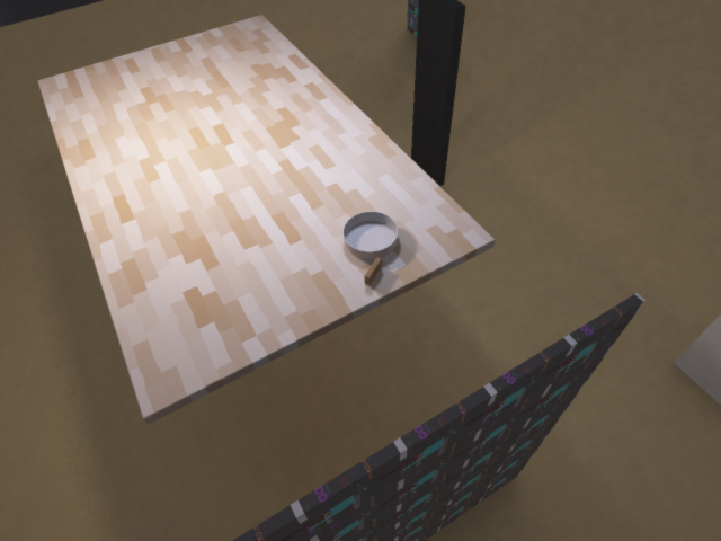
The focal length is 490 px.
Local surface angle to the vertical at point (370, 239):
90°
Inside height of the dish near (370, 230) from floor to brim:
3 centimetres
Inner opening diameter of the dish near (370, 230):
13 centimetres
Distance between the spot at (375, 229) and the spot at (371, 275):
17 centimetres
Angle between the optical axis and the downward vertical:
38°
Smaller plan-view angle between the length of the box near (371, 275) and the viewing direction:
31°
